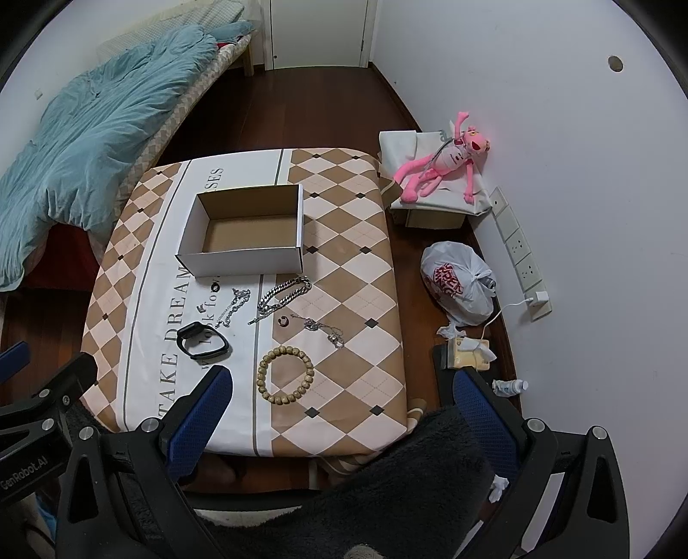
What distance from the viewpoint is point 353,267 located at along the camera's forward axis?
40.2 centimetres

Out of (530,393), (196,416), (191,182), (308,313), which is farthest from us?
(530,393)

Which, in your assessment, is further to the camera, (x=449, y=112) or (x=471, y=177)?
(x=449, y=112)

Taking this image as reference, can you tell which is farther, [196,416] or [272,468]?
[272,468]

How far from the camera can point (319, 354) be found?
345mm

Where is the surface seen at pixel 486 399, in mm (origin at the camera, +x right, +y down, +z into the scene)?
(51, 38, 78)

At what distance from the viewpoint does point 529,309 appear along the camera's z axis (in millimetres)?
645

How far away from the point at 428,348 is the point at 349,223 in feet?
1.766

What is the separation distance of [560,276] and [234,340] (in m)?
0.743

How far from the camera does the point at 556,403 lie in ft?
1.661

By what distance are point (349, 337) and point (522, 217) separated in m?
0.655

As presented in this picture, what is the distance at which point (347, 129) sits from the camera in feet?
4.205

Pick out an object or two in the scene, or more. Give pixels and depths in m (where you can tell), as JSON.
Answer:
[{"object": "pendant necklace", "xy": [325, 329]}, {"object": "dark fleece sleeve", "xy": [387, 495]}, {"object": "table", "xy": [357, 267], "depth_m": 0.402}, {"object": "thick silver chain", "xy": [284, 295]}, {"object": "thin silver chain", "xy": [232, 308]}, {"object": "empty white cardboard box", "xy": [245, 232], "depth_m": 0.413}]

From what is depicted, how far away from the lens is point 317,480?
1.591 ft

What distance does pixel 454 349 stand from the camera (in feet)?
2.398

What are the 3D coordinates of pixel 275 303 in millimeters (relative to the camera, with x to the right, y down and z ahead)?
(-94, 16, 370)

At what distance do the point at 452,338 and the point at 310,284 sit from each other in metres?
0.603

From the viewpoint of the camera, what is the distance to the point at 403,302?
0.861m
